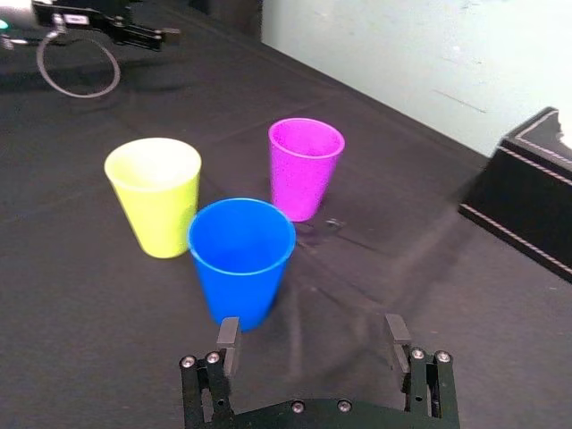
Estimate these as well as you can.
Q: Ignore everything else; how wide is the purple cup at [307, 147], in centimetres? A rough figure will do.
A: 5
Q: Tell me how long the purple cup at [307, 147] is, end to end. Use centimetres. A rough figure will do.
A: 9
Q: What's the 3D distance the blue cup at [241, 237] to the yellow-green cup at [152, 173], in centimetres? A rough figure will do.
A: 9
